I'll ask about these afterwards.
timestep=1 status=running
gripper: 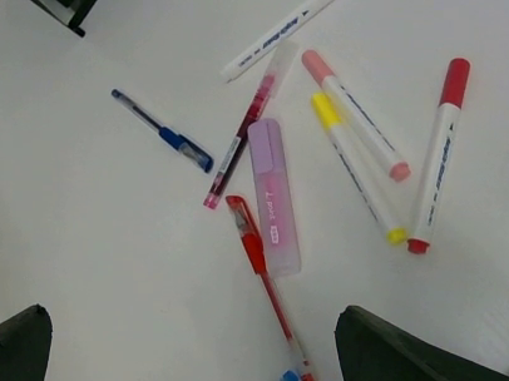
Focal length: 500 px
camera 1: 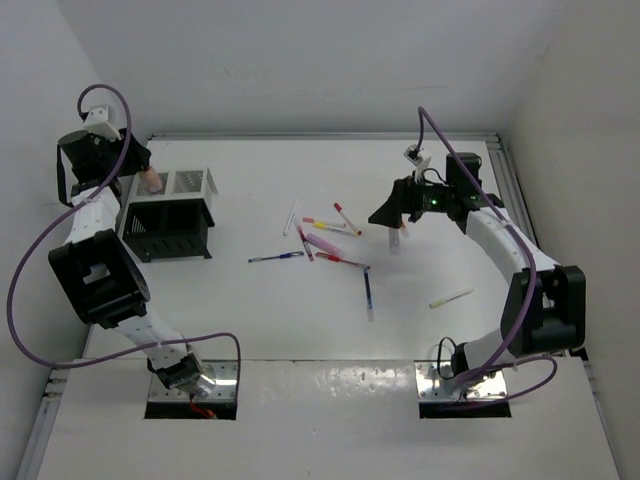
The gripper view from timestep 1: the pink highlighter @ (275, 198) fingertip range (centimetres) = 21
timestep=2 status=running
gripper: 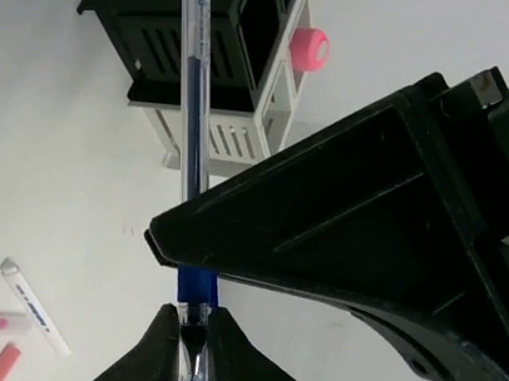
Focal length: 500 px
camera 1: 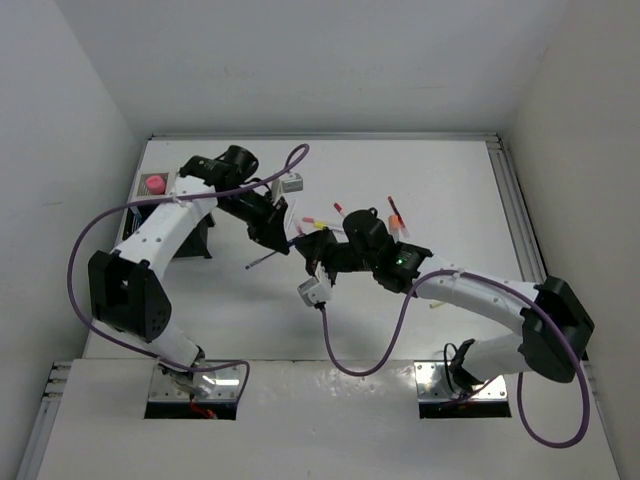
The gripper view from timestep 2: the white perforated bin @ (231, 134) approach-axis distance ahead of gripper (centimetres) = 32
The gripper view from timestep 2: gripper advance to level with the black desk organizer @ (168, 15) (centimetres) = 30
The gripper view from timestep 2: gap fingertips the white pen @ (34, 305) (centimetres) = 29
